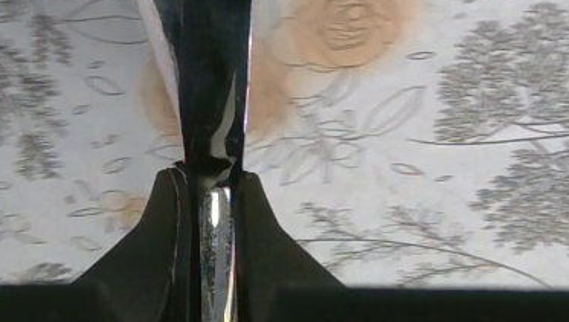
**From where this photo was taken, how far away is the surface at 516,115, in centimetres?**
18.2

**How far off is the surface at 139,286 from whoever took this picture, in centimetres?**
8.2

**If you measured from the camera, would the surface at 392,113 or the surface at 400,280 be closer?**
surface at 392,113

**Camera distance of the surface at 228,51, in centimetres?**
11.3

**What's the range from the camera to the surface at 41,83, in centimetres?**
17.8

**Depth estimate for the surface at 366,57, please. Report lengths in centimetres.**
17.2

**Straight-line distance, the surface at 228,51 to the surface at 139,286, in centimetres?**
4.7

